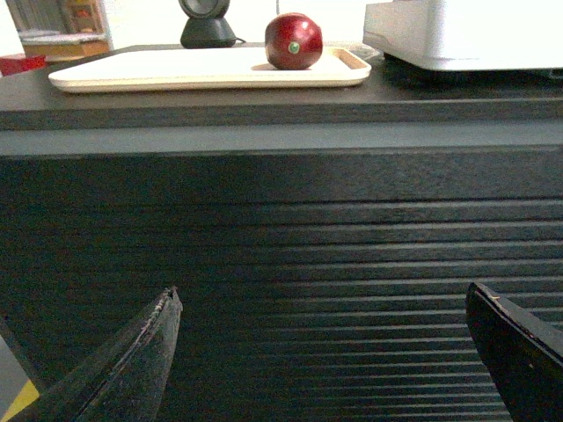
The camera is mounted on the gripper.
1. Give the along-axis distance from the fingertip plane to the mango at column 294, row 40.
30.5cm
